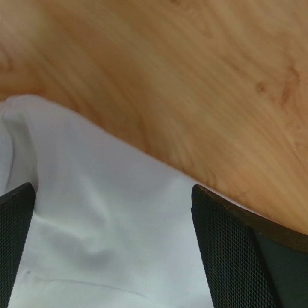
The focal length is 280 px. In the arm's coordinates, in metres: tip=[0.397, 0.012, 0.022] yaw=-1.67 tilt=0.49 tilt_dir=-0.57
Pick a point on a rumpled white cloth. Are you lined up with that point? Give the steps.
Rumpled white cloth: at (105, 212)
Spot straight below the gripper: (107, 181)
Offset right in the image ~ -0.001 m
Offset up in the image ~ -0.021 m
Image right, in the arm's axes = (cos(yaw), sin(yaw)) = (cos(-1.67), sin(-1.67)) = (-0.099, -0.995)
Image up, in the arm's axes = (-sin(yaw), cos(yaw)) = (0.995, -0.099)
Move = offset right * image right + offset up * image up = -0.001 * (-0.099, -0.995) + (-0.021) * (0.995, -0.099) = (-0.021, 0.003) m
Target = tip + move = (0.397, 0.012) + (-0.021, 0.003) = (0.376, 0.015) m
Length of the move = sqrt((-0.021)**2 + 0.003**2) = 0.021 m
Lined up (within 0.02 m)? 0.021 >= 0.02, so no
